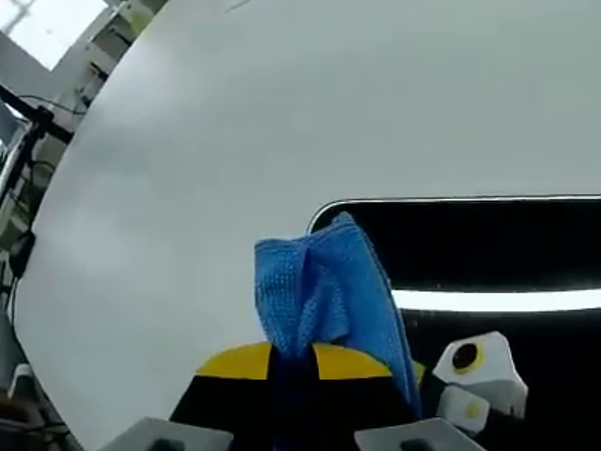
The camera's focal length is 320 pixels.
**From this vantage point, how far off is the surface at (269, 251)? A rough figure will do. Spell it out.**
Twelve centimetres

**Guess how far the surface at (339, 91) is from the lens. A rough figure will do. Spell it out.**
Nineteen centimetres

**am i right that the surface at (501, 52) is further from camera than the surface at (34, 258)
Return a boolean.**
False

